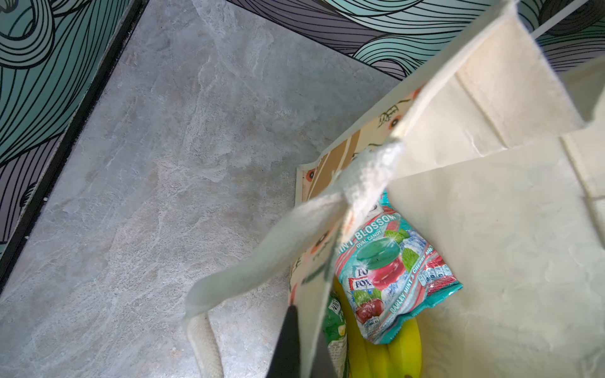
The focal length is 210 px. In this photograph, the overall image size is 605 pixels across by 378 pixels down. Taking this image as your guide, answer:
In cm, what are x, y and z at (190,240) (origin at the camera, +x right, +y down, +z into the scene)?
(-15.6, 6.3, 30.9)

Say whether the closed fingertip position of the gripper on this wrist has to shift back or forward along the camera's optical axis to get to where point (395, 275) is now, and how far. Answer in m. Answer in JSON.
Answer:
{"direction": "forward", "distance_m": 0.128}

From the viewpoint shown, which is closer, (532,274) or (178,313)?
(532,274)

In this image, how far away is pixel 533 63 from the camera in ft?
0.317

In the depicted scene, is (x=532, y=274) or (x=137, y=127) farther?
(x=137, y=127)

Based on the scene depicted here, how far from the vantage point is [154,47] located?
0.361 m

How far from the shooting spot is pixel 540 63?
9.6 centimetres

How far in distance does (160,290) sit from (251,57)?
1.317 feet

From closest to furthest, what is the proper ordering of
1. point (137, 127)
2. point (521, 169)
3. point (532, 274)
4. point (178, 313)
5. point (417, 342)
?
point (521, 169) < point (532, 274) < point (417, 342) < point (178, 313) < point (137, 127)

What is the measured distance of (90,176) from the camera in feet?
0.956

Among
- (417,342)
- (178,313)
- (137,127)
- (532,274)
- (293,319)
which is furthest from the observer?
(137,127)

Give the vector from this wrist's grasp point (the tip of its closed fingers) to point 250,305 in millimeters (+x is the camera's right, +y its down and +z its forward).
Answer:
(-69, 102, 217)

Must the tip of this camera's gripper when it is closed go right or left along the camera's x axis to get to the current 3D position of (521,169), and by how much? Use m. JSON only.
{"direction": "right", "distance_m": 0.170}

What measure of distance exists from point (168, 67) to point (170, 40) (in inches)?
2.08

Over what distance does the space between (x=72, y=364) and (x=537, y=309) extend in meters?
0.481

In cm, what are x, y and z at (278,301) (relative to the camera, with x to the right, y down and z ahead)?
(-3.1, 15.3, 32.3)

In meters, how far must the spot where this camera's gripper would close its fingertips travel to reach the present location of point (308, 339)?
0.024

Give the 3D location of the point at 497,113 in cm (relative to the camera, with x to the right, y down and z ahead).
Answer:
(11.7, -4.4, 12.4)

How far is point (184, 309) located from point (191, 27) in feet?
1.463

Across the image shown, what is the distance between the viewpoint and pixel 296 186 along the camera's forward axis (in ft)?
1.218

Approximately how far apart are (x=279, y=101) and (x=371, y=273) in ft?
1.073

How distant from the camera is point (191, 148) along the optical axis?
33.9 cm

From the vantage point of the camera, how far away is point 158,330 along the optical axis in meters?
0.275

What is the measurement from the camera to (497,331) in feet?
0.656

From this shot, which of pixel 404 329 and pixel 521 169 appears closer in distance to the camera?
pixel 521 169

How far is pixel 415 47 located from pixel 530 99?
475 millimetres

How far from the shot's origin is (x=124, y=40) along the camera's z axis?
1.166 feet
